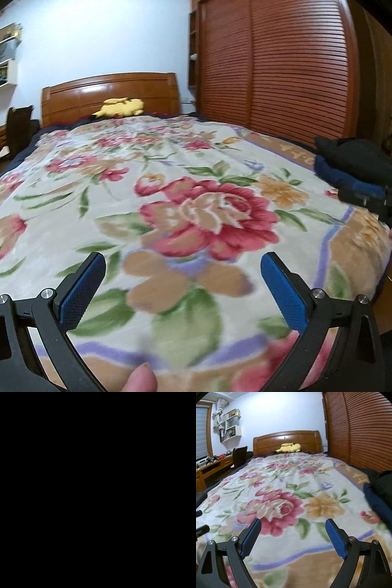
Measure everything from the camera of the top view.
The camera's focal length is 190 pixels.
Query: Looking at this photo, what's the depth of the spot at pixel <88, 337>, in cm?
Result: 13.4 cm, roughly.
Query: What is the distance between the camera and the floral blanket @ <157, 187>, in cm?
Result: It's about 47.0 cm away.
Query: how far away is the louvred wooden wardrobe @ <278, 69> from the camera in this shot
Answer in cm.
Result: Looks like 88.6 cm.
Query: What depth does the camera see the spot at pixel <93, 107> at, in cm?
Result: Depth: 162.5 cm.
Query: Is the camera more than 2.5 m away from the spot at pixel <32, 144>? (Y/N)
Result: N
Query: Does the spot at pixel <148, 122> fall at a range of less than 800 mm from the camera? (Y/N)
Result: N
